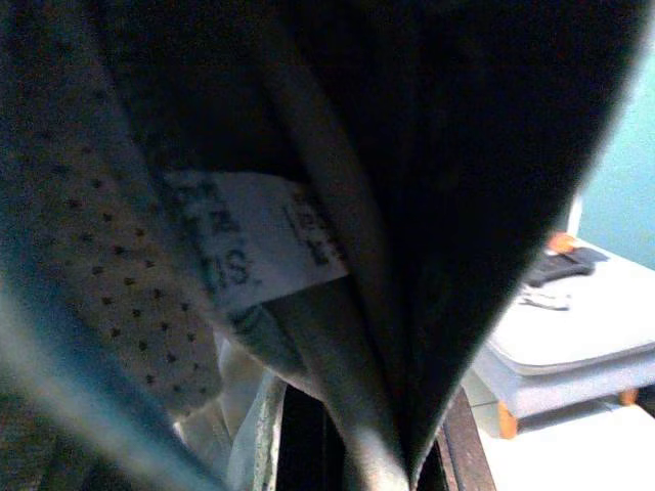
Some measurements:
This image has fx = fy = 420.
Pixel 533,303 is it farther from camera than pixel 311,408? yes
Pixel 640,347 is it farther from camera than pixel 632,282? no
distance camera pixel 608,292 0.903 metres
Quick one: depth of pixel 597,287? 0.920 metres
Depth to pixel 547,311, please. 0.867 metres
